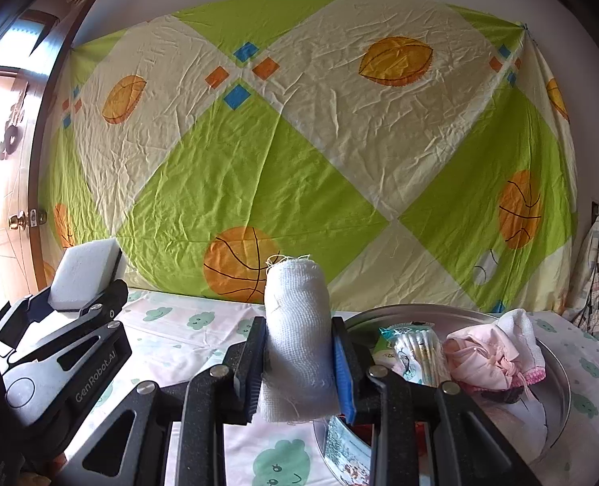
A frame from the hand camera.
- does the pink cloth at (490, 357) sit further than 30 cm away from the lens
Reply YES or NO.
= NO
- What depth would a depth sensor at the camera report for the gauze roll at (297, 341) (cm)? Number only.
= 9.7
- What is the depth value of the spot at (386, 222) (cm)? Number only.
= 38.1
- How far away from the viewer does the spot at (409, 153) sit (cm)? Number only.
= 34.9
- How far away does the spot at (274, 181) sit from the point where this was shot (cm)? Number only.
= 37.7
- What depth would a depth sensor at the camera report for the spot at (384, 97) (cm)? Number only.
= 33.5
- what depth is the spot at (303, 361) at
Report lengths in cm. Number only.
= 9.3
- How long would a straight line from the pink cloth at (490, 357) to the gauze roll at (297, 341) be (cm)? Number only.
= 20.2
